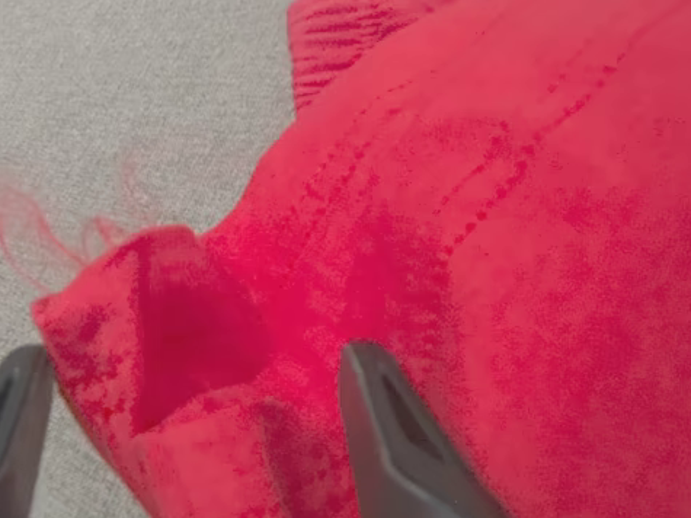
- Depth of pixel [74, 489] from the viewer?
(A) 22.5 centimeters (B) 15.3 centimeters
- B
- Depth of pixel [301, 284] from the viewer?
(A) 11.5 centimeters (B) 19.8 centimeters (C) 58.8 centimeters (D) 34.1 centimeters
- A
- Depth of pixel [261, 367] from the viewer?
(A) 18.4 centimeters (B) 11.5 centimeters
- B
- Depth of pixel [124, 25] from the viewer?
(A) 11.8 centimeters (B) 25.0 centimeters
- B
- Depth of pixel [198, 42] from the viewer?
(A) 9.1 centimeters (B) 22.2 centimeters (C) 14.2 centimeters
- B
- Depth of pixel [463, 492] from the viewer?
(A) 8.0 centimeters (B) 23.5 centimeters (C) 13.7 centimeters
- A
